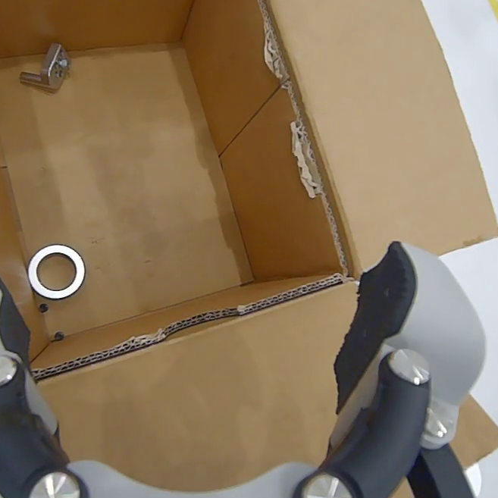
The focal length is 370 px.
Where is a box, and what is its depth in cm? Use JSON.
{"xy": [377, 117], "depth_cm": 25.8}
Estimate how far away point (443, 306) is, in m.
0.080
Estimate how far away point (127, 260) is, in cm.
36.4
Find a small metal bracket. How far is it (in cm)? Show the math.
Location: (47, 70)
Opposite edges: (33, 87), (67, 56)
Size in pixels = √((67 - 33)² + (87 - 56)²) = 46 px
True size ≈ 4.5 cm
Distance from the camera = focal length × true size / size in pixels = 370 × 4.5 / 46 = 36.2 cm
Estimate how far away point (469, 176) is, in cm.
26.1
